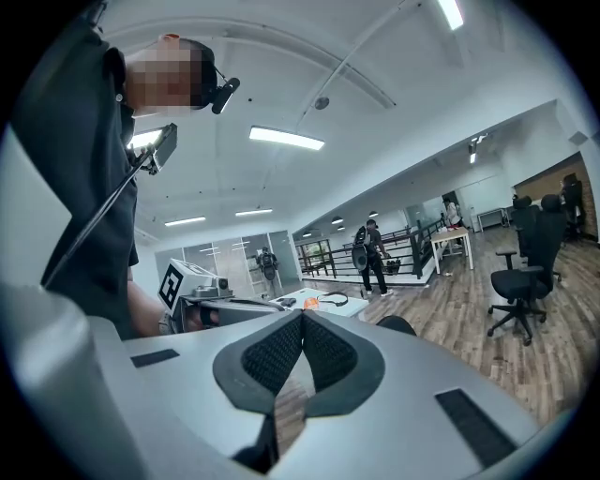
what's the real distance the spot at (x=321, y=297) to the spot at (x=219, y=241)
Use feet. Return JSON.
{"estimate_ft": 15.4}

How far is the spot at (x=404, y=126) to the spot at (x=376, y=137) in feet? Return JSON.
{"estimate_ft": 2.1}

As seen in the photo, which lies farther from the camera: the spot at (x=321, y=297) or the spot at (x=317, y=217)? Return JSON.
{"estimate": "spot at (x=317, y=217)"}

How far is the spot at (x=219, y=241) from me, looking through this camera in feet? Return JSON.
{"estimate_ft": 15.2}

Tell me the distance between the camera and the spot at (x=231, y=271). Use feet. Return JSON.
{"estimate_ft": 15.2}

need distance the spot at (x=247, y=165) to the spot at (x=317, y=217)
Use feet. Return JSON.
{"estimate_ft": 8.3}

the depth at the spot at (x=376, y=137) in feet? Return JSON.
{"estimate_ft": 7.7}

